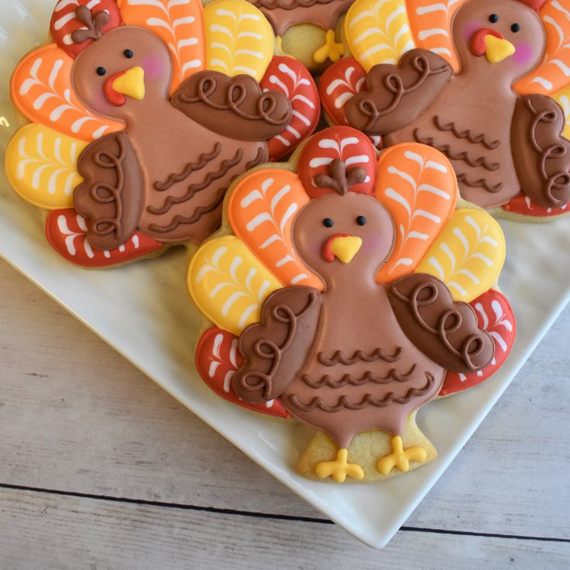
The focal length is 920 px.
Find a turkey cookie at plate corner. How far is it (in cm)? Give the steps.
Pixel: (352, 300)
Edges: (349, 479), (352, 129)
Size in the image = sqrt((352 - 349)**2 + (479 - 129)**2) = 350 px
Actual size ~ 10.0 cm
Distance from the camera = focal length * actual size / size in the image = 920 * 10.0 / 350 = 26.3 cm
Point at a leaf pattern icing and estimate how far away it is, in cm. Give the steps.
Pixel: (414, 203)
Edges: (405, 274), (420, 145)
Size in the image = sqrt((420 - 405)**2 + (274 - 145)**2) = 130 px
Actual size ~ 3.7 cm
Distance from the camera = focal length * actual size / size in the image = 920 * 3.7 / 130 = 26.2 cm
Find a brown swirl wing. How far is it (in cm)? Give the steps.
Pixel: (232, 105)
Edges: (176, 91), (290, 121)
Size in the image = sqrt((290 - 176)**2 + (121 - 91)**2) = 118 px
Actual size ~ 3.5 cm
Distance from the camera = focal length * actual size / size in the image = 920 * 3.5 / 118 = 27.3 cm
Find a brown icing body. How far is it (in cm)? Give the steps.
Pixel: (355, 329)
Edges: (337, 164), (348, 443)
Size in the image = sqrt((348 - 337)**2 + (443 - 164)**2) = 279 px
Actual size ~ 7.9 cm
Distance from the camera = focal length * actual size / size in the image = 920 * 7.9 / 279 = 26.1 cm
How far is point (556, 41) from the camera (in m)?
0.279
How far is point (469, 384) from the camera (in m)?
0.265
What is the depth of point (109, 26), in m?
0.275
